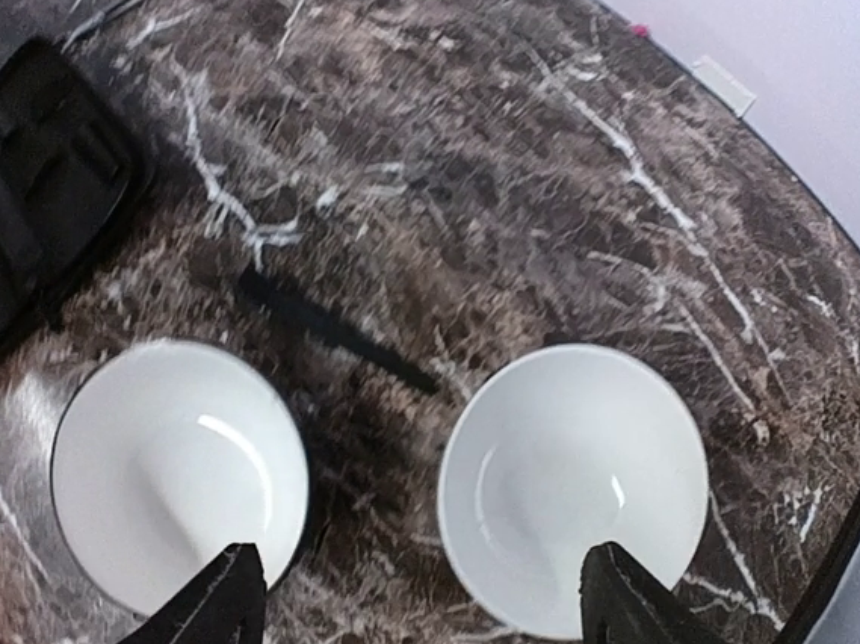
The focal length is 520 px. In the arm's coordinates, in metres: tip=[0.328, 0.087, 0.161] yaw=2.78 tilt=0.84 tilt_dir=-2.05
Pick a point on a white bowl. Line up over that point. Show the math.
White bowl: at (575, 452)
Going straight down, the gripper lands at: (386, 537)
Gap right in the image ~ 0.087 m
Gap up in the image ~ 0.038 m
Image right, in the arm's axes = (cos(yaw), sin(yaw)) = (cos(2.78), sin(2.78)) = (-0.935, 0.354)
Image up, in the arm's axes = (-sin(yaw), cos(yaw)) = (-0.354, -0.935)
Move = gap right * image right + gap up * image up = 0.087 * (-0.935, 0.354) + 0.038 * (-0.354, -0.935) = (-0.095, -0.005) m
Target = tip + move = (0.328, 0.087) + (-0.095, -0.005) = (0.233, 0.082) m
Length of the move = sqrt((-0.095)**2 + (-0.005)**2) = 0.095 m
Lined up before moving (within 0.02 m)? 0.095 >= 0.02, so no
